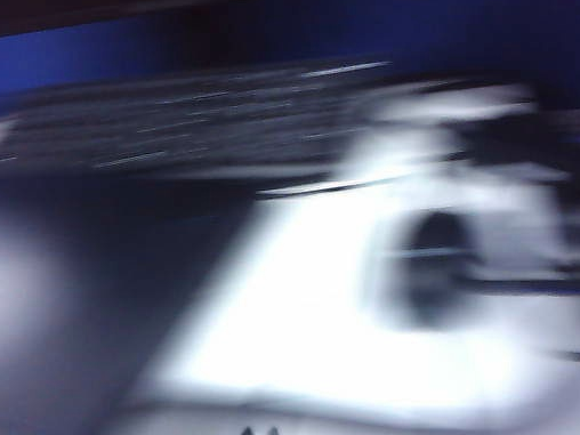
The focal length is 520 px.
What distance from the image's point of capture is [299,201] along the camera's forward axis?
0.428 metres

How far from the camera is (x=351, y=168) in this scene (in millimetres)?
462

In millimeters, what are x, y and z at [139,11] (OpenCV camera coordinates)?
(-145, -199, 518)

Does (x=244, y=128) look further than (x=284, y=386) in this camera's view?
Yes

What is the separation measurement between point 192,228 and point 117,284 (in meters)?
0.066

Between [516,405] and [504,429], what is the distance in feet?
0.115

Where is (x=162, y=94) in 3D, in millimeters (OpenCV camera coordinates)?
(-134, -130, 558)

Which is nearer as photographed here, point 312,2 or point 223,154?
point 223,154

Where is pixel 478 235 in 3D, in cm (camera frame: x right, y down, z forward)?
(12.6, 1.2, 34.3)

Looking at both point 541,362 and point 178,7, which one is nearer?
point 541,362

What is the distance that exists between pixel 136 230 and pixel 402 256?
0.192 m

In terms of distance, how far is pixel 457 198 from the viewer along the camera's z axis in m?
0.395

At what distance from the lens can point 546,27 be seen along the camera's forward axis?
0.569m

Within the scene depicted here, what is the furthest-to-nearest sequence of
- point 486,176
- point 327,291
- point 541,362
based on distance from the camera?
1. point 486,176
2. point 327,291
3. point 541,362

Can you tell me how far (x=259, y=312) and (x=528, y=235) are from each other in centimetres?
18.4

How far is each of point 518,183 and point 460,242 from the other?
0.094 metres

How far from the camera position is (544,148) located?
1.330 ft

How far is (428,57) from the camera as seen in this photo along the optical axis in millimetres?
619

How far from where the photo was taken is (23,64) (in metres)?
0.716

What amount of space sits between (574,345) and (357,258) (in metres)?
0.138

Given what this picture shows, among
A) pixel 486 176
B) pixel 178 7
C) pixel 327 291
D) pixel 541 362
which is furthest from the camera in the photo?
pixel 178 7

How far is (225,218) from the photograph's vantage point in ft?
1.237

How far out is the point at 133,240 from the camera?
373 mm
